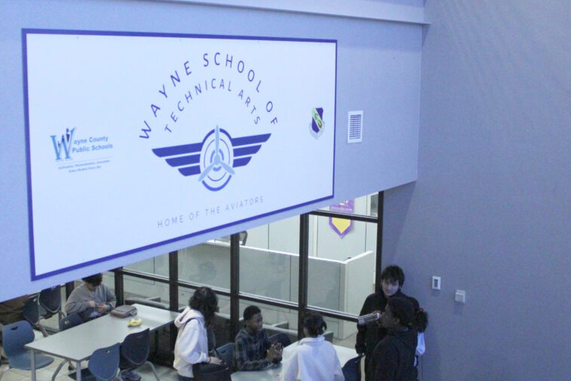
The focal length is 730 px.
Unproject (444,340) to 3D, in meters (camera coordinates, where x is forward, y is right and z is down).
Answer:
(6.54, 1.41, 1.32)

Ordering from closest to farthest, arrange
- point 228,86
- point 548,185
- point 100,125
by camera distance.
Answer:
point 100,125 → point 228,86 → point 548,185

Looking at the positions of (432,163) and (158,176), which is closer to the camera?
(158,176)

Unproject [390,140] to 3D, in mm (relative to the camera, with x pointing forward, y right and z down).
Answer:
(6004, 848, -404)

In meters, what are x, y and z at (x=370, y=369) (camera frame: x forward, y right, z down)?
(5.62, 0.65, 1.36)

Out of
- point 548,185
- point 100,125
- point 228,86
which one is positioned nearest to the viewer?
point 100,125

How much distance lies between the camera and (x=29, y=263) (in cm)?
318

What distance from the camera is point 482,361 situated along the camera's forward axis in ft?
20.9

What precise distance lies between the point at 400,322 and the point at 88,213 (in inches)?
108

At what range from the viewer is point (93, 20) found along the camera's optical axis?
11.0 feet

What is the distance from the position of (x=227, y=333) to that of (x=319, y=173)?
3266 millimetres

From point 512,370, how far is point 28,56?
4831 mm

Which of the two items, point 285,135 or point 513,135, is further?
point 513,135

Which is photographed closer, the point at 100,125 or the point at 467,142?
the point at 100,125

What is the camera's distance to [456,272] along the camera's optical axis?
6405 millimetres

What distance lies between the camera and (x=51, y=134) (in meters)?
3.20

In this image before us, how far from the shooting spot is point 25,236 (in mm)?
3142

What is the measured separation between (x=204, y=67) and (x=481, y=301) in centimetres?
350

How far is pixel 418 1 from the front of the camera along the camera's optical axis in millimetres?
6146

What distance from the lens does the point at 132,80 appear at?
3586mm

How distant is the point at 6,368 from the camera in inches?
294

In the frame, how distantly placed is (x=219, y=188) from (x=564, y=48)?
3.14 m

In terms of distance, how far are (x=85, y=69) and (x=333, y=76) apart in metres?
2.21
